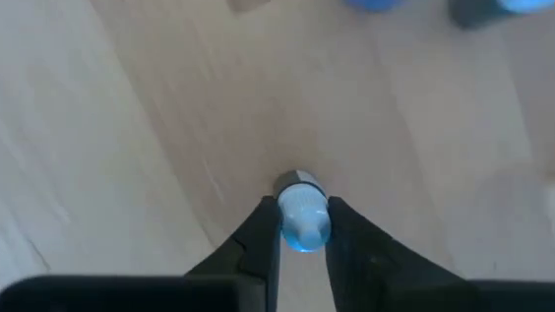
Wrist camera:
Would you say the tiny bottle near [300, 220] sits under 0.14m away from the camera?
yes

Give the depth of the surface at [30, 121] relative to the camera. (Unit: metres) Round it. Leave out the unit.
0.12

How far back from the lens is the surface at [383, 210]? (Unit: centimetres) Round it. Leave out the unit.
13

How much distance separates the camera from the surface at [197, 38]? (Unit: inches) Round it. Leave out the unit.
5

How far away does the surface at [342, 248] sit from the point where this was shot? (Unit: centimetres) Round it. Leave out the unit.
8

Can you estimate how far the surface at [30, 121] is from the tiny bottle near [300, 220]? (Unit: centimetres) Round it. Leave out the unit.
11

